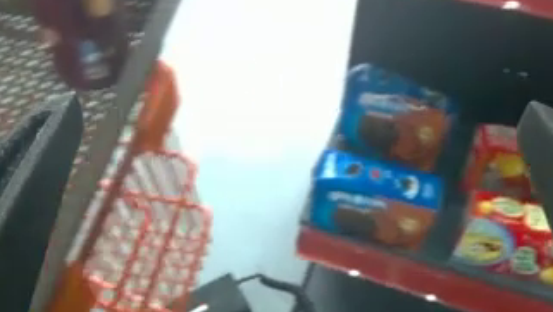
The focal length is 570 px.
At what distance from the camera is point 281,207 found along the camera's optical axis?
1241 millimetres

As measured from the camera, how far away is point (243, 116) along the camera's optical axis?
1402 mm

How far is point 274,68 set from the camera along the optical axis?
4.902 ft

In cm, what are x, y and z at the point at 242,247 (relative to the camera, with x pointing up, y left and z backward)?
(-18.7, 6.9, -118.5)

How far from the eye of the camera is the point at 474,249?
2.100ft

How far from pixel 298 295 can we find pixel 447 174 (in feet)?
1.36

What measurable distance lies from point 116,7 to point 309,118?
3.323ft

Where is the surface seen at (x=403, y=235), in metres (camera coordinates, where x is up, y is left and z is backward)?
(-0.087, -0.143, -0.641)

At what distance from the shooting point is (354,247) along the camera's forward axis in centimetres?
67.0

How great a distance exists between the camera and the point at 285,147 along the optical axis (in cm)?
134.0

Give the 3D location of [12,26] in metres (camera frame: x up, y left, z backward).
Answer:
(0.112, 0.226, -0.483)

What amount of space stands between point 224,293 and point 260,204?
0.24 m

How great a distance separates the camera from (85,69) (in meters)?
0.41

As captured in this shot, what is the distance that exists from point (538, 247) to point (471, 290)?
9.2cm

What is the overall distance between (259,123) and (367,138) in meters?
0.69

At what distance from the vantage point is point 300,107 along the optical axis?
141.6 centimetres

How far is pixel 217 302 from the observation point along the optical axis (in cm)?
106.9

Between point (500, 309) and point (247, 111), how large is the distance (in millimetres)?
864
